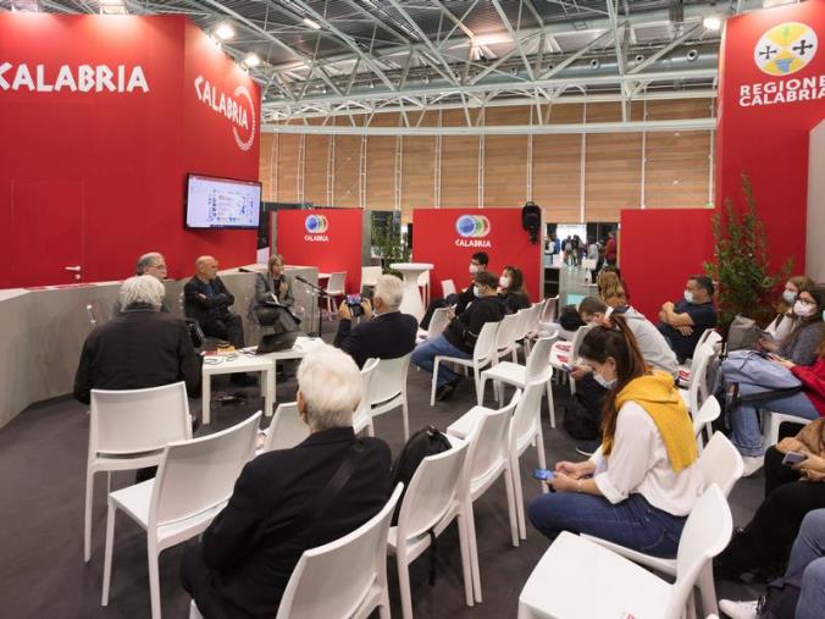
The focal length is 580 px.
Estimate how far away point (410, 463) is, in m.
2.281
